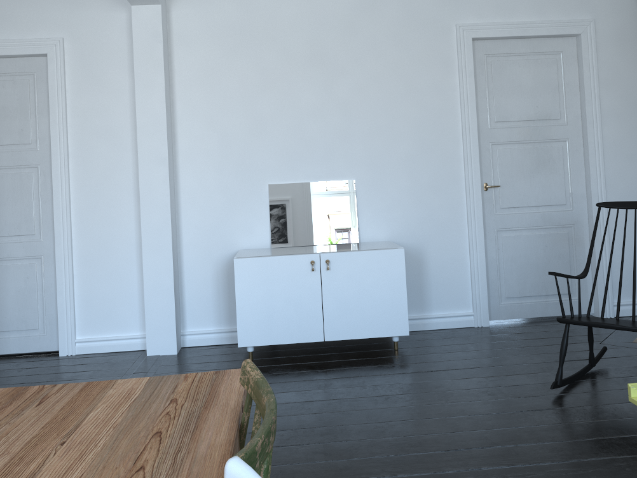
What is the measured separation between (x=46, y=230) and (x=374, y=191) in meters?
2.61

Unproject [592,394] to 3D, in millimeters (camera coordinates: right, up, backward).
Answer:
(1482, -832, -3160)

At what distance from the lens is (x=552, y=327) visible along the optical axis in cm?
452

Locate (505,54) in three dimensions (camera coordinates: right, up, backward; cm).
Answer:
(156, 153, -453)

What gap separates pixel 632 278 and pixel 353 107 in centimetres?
270

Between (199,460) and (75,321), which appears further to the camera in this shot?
(75,321)

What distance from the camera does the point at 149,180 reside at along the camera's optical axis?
13.8 feet

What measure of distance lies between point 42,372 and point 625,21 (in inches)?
209

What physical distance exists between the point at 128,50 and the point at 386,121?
2136 millimetres

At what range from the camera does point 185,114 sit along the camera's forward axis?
4.37m

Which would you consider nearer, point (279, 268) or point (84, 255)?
point (279, 268)

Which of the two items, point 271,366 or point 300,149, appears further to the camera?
point 300,149

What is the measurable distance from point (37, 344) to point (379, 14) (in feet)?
12.4

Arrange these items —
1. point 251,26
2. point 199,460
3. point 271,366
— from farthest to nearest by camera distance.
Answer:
point 251,26 → point 271,366 → point 199,460

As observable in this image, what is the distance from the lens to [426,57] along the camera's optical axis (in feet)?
14.6

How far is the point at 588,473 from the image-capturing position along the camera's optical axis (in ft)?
7.77

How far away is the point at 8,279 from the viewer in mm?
4445

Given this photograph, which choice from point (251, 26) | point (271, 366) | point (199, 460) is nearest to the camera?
point (199, 460)

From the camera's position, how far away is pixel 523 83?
457cm

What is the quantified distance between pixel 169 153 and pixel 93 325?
147cm

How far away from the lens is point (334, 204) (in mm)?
4478

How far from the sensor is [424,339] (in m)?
4.38

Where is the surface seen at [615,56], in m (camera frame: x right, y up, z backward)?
(2.48, 1.52, -4.54)
